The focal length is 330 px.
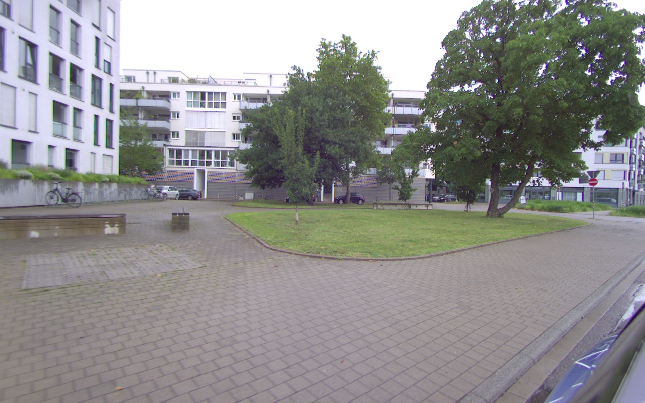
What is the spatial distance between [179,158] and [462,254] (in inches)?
1979

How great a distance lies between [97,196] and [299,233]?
18.0 meters

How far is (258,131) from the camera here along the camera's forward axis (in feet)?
81.6

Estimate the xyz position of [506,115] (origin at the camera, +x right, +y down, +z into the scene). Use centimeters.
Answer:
(949, -401, 1681)

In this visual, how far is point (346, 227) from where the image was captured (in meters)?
11.5

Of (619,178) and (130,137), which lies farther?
(619,178)

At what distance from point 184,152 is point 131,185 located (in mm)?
22234

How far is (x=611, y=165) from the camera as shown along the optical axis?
57705mm

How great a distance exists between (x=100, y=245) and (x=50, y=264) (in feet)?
5.61

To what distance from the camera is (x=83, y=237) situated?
8.36 meters

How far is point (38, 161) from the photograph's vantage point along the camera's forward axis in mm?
20875

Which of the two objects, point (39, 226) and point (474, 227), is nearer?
point (39, 226)

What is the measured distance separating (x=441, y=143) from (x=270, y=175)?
1211 cm

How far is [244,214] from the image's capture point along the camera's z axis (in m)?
15.3

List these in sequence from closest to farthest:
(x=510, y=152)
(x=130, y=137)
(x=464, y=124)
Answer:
(x=510, y=152)
(x=464, y=124)
(x=130, y=137)

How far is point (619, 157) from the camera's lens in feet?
189

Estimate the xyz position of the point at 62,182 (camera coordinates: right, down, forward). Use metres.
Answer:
(-14.38, -0.81, 18.76)

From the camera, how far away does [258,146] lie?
2564cm

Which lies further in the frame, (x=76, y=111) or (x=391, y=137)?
(x=391, y=137)

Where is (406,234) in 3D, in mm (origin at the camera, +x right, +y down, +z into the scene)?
(2810, 1130, 10544)

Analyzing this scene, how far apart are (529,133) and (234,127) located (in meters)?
38.9

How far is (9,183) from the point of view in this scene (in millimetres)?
15533

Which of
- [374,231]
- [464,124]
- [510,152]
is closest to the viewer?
[374,231]
